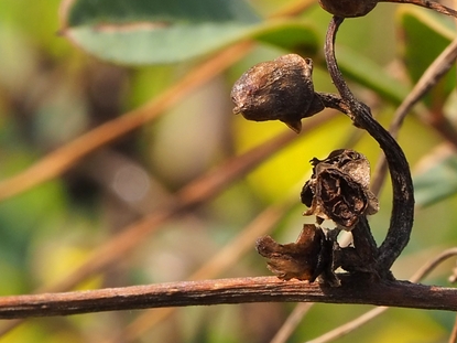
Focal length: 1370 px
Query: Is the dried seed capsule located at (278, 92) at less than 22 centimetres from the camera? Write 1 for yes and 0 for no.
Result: 1
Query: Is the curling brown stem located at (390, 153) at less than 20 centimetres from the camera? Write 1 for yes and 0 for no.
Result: 1
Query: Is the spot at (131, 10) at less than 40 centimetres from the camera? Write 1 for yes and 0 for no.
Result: 1
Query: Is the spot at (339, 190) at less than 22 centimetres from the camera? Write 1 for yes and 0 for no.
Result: 1
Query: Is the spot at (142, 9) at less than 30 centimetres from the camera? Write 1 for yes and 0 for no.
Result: 1
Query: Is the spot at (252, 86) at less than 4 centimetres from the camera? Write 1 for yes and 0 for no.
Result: 0
